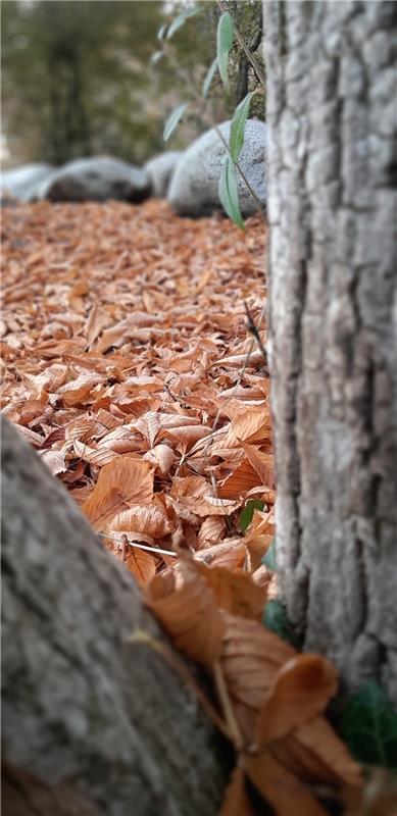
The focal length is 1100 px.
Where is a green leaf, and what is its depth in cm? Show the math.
Pixel: (225, 44)
Opposite edges: (226, 11), (226, 87)
Size in pixels = 87 - 11 = 76 px
True size ≈ 6.0 cm
Depth = focal length * true size / size in pixels = 1100 * 6.0 / 76 = 86.8 cm
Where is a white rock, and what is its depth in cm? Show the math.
Pixel: (97, 182)
Opposite edges: (42, 185), (149, 181)
Size in pixels = sqrt((149 - 42)^2 + (185 - 181)^2) = 107 px
True size ≈ 41.0 cm
Depth = focal length * true size / size in pixels = 1100 * 41.0 / 107 = 421.5 cm
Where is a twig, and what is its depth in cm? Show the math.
Pixel: (227, 707)
Opposite edges: (215, 660), (240, 750)
Size in pixels = sqrt((240 - 215)^2 + (750 - 660)^2) = 93 px
True size ≈ 5.8 cm
Depth = focal length * true size / size in pixels = 1100 * 5.8 / 93 = 68.6 cm
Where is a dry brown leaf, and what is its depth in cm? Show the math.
Pixel: (188, 612)
Opposite edges: (166, 573), (214, 660)
Size in pixels = sqrt((214 - 166)^2 + (660 - 573)^2) = 99 px
True size ≈ 6.3 cm
Depth = focal length * true size / size in pixels = 1100 * 6.3 / 99 = 70.0 cm
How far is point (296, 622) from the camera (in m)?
0.742
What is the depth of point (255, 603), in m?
0.749
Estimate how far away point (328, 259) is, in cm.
65.5
